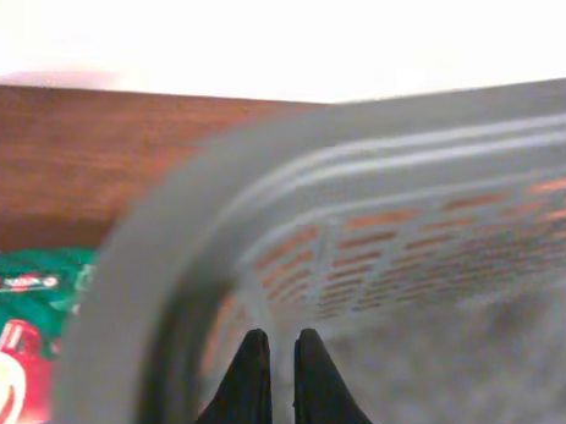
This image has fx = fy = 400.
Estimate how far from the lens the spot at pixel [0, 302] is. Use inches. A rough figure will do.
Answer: ~11 in.
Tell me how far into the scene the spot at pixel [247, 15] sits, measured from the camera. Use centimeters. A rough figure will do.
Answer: ~35 cm.
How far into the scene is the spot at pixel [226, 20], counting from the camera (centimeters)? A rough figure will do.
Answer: ~35 cm.
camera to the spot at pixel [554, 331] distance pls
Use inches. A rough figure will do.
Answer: ~13 in.
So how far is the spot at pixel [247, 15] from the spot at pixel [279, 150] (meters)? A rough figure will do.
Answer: ~0.29 m.
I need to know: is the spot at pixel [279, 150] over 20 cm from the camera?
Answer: No.
